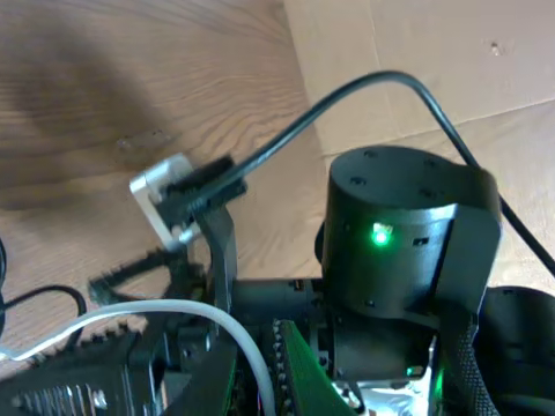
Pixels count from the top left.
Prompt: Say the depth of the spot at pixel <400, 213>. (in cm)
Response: 13.9 cm.

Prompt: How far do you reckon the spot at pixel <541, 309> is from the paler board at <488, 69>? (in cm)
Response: 61.5 cm.

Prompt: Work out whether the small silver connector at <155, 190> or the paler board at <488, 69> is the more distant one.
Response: The paler board.

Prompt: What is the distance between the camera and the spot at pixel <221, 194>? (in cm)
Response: 17.9 cm.

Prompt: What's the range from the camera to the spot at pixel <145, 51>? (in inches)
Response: 17.6 in.

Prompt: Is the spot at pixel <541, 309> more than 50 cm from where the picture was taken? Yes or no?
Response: No.

